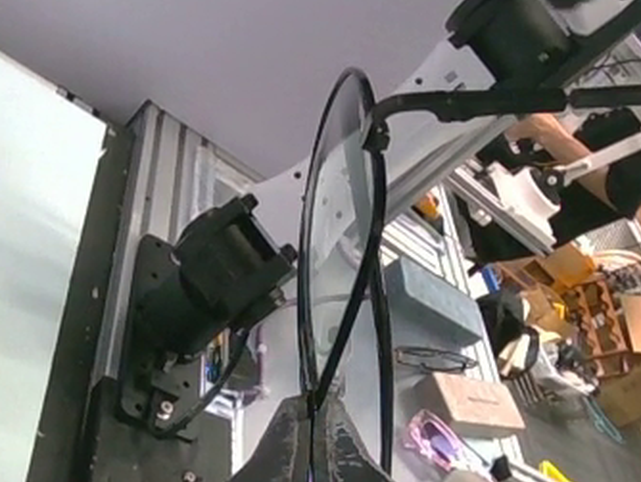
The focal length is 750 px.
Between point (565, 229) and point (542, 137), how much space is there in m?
0.210

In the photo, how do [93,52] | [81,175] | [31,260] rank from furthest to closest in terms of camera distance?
[93,52], [81,175], [31,260]

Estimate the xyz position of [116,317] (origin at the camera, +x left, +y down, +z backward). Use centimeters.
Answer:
(16.4, 6.2, -59.8)

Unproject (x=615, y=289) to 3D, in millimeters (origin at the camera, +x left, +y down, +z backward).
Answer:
(-1570, 260, -3980)

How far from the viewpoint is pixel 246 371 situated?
66.8 centimetres

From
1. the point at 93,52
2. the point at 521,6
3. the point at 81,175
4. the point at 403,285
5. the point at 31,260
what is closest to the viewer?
the point at 521,6

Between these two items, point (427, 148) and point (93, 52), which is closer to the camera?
point (427, 148)

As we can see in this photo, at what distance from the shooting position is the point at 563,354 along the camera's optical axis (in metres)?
3.275

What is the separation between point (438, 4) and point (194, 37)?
255 mm

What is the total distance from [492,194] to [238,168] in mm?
751

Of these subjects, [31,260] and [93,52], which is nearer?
[31,260]

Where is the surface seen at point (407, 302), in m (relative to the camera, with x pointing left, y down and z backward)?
(-0.109, 0.078, -0.937)

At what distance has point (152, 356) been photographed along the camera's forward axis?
1.944 feet

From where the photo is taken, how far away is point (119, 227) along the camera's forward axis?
688 mm

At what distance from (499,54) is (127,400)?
1.194ft

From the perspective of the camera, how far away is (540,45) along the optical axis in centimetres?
52.0

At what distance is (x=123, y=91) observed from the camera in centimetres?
82.4

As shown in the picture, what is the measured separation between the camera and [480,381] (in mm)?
917

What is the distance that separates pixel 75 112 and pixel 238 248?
11.81 inches

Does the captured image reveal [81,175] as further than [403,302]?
No

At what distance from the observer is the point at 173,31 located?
788 mm

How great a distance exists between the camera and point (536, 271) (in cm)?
380.4

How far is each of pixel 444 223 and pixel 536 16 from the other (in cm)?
74.7
